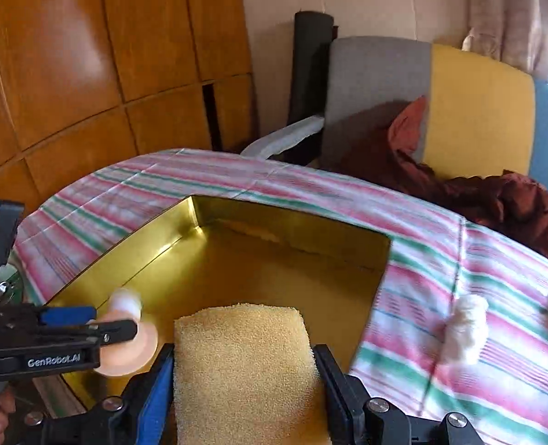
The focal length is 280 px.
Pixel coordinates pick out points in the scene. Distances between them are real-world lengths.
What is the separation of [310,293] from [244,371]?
19.5 centimetres

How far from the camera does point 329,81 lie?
0.952m

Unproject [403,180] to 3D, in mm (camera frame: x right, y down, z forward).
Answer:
(316, -113, 638)

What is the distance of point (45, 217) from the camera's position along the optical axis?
0.513 meters

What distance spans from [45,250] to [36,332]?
0.382 m

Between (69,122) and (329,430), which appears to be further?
(69,122)

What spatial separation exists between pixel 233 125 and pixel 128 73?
0.602m

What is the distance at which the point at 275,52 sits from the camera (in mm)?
1232

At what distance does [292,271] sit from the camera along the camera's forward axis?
1.013 ft

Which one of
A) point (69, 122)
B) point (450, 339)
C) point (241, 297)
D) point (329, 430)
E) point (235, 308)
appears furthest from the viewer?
point (69, 122)

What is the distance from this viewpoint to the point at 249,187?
49.4cm

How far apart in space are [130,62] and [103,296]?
86.9cm

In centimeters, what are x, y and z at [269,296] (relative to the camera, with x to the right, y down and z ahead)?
(-0.4, 7.4, 27.8)

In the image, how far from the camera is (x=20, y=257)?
374mm

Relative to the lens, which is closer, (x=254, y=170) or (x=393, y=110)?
(x=254, y=170)

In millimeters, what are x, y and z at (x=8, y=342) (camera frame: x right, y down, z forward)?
(-139, 55, 87)

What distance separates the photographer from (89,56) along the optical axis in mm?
632

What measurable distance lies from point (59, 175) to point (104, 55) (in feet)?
1.386

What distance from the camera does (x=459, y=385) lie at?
0.178 metres

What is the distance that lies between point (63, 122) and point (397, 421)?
947 mm

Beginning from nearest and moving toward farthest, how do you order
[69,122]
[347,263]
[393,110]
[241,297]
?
[241,297]
[347,263]
[69,122]
[393,110]

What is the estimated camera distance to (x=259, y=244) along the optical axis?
0.351 meters

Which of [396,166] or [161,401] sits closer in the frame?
[161,401]
